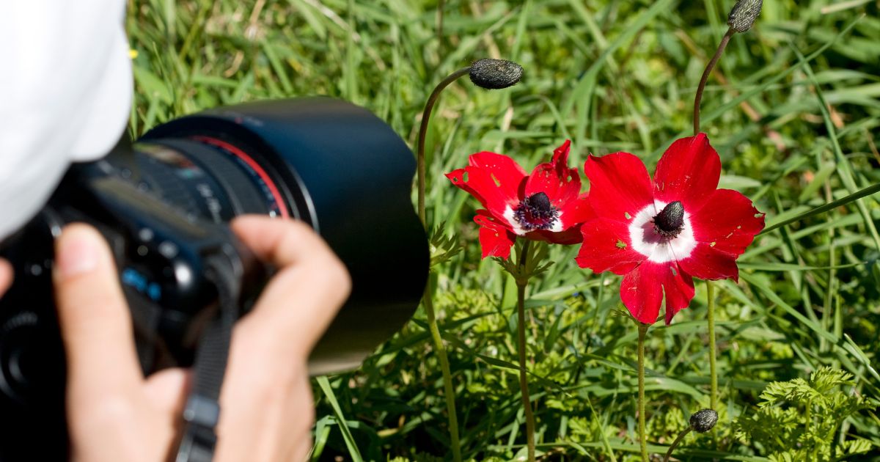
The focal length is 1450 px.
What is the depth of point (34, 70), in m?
0.331
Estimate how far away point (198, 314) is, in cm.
36.4
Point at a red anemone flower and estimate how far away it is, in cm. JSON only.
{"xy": [664, 226], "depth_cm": 45.3}
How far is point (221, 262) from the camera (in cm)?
36.4
